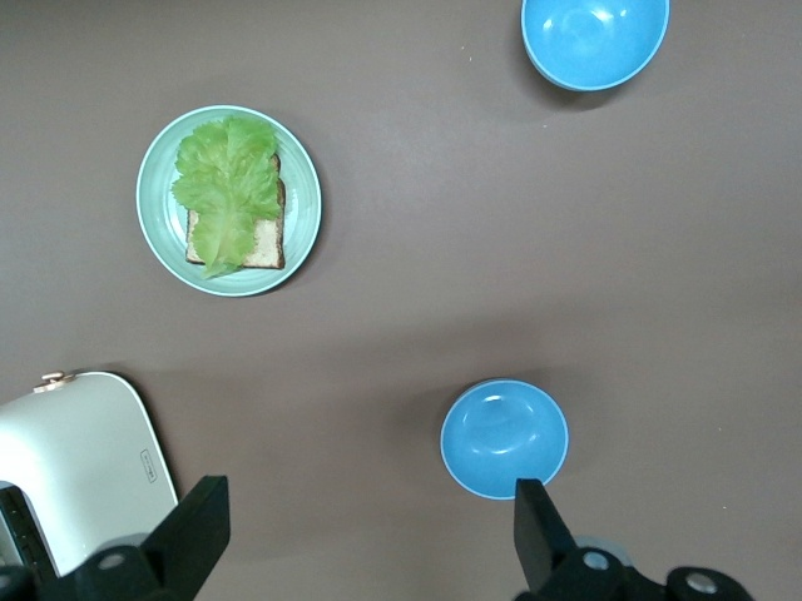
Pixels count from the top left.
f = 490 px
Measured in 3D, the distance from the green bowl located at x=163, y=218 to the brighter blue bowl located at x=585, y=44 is 480 millimeters.
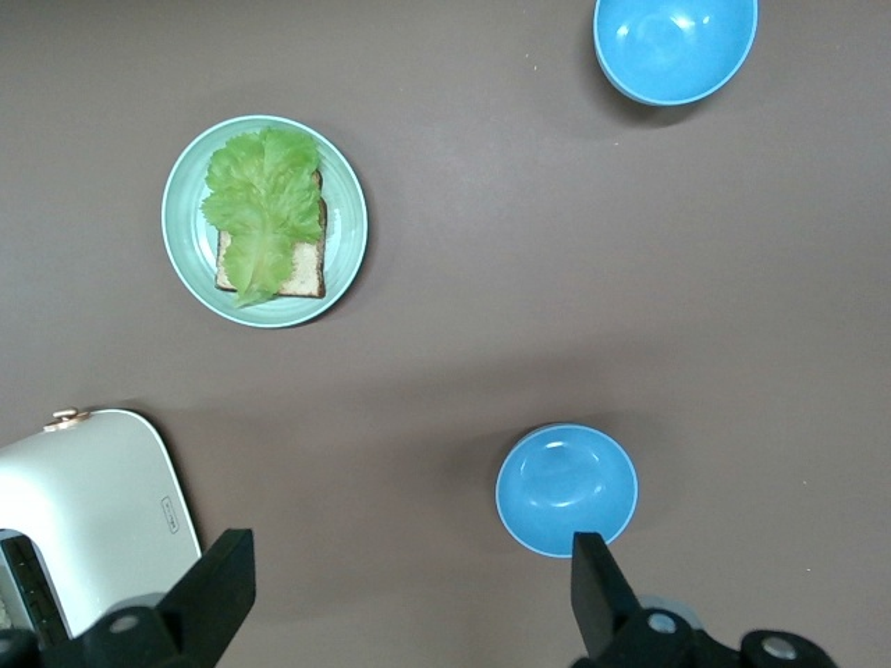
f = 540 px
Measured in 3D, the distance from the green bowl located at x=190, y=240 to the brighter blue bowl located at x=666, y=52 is 484 millimeters.
